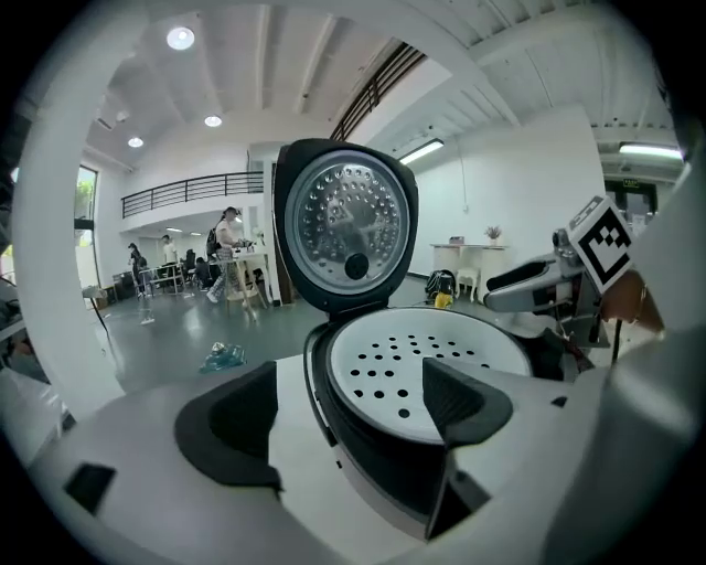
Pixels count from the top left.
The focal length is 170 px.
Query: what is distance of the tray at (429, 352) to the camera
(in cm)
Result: 22.8cm
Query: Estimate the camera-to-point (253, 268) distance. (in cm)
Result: 210.0cm
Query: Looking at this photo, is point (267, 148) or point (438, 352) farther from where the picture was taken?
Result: point (267, 148)
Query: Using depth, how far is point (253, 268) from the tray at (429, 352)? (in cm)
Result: 241.4cm
